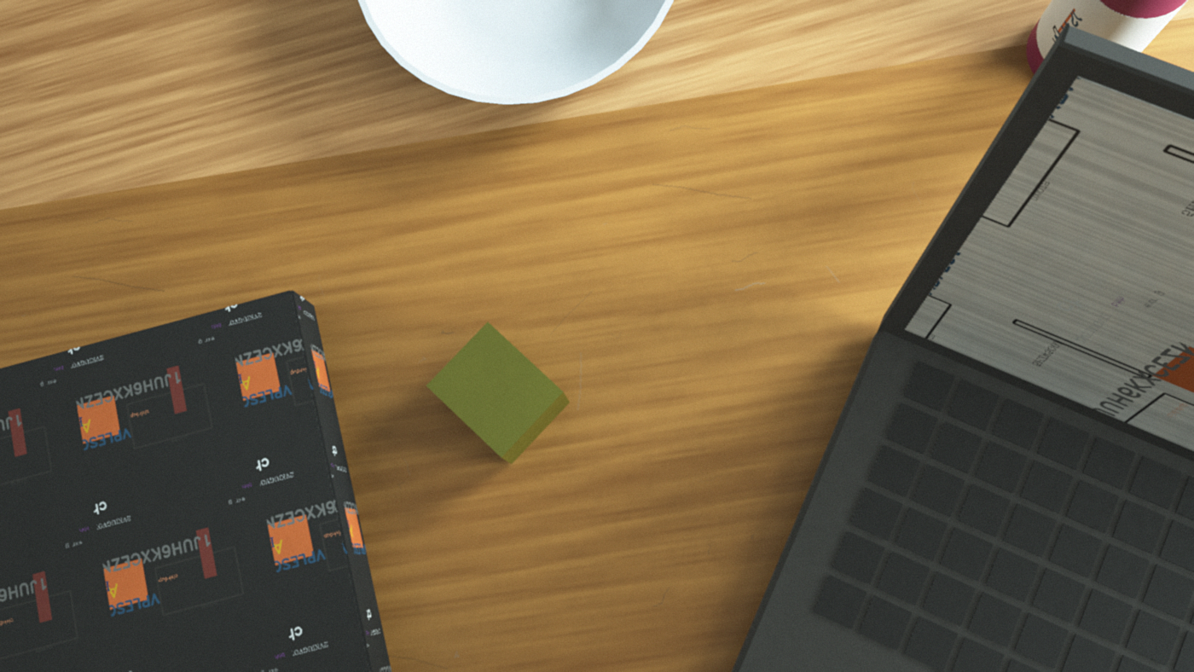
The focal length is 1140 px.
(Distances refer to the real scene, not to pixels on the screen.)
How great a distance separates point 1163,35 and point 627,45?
0.238m

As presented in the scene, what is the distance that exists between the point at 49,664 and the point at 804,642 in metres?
0.299

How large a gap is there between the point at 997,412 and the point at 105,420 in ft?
1.200

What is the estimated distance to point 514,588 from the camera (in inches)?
18.65

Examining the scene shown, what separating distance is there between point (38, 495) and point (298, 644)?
0.125 meters

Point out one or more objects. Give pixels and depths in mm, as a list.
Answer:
- block (499, 393): 460 mm

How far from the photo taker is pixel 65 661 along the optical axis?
450mm

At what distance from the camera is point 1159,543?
44.9cm

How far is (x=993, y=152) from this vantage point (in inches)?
13.89

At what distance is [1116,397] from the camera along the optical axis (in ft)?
1.439

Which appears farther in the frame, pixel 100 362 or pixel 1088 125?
pixel 100 362

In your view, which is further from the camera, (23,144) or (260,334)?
(23,144)

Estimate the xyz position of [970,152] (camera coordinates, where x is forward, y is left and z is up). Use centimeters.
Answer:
(49.8, -16.4, 8.0)

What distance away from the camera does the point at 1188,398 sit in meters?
0.418

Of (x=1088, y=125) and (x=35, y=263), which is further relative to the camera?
(x=35, y=263)

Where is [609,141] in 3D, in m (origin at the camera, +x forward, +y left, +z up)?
(0.510, -0.006, 0.087)

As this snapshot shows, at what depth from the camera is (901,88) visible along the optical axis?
19.93 inches

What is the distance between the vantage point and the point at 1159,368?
41.0cm
